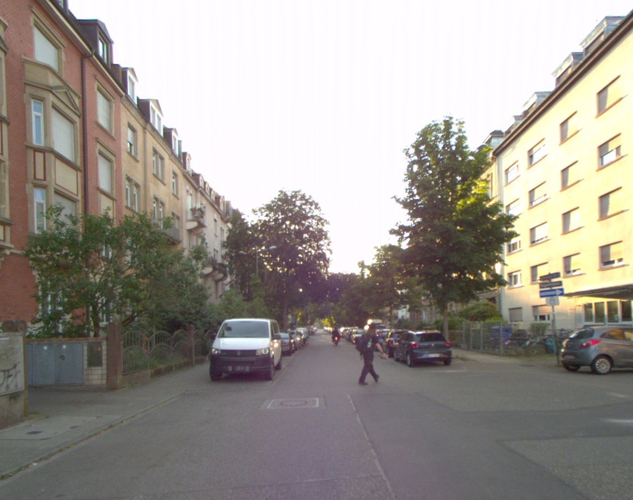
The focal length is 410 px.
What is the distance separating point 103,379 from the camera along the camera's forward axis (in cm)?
1007

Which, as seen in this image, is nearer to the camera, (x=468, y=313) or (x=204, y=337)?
(x=204, y=337)

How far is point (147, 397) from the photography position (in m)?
9.74

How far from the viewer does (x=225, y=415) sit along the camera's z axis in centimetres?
748

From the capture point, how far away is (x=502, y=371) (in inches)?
553

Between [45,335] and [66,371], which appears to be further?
[45,335]

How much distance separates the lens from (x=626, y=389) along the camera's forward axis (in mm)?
9496

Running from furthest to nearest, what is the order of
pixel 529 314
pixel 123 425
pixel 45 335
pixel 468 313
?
pixel 468 313 > pixel 529 314 > pixel 45 335 > pixel 123 425

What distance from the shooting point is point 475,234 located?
56.6 feet

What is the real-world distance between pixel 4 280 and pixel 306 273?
23.7 metres

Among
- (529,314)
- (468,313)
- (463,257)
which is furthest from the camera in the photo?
(468,313)

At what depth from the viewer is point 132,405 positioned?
339 inches

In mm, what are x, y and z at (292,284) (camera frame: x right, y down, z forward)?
(-2280, 3512, 39241)

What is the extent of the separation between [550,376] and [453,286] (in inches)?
243

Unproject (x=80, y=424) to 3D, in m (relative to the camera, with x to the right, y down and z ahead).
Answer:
(-4.29, 3.16, 6.95)

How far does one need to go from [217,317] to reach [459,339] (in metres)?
15.1

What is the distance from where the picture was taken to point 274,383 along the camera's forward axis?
12465 mm

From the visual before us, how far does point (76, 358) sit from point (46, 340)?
1.69m

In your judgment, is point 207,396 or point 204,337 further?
point 204,337

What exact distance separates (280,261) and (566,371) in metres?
27.2

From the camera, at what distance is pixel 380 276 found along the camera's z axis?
31.1m

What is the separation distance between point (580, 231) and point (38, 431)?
2771 cm

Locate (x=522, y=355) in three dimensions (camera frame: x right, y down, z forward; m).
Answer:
(10.00, 5.11, 18.90)
